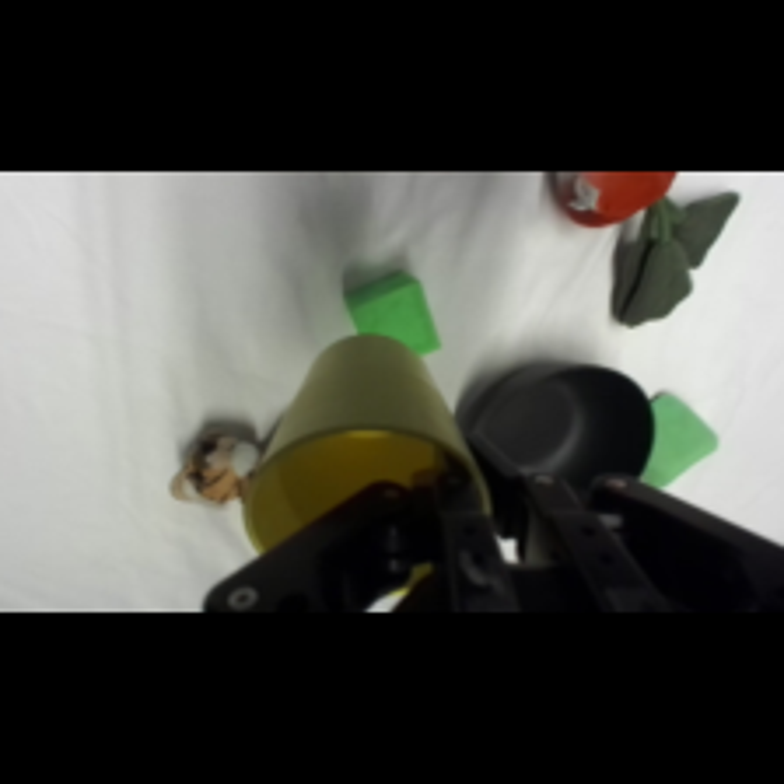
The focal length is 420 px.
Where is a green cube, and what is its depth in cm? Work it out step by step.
Location: (397, 306)
Edge pixels: (360, 330), (426, 308)
Size in pixels = √((426 − 360)² + (330 − 308)²) = 70 px
Real size ≈ 5.2 cm
Depth = focal length × real size / size in pixels = 420 × 5.2 / 70 = 31.2 cm
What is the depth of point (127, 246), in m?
0.31
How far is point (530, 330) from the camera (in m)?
0.40
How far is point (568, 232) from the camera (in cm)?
36.7
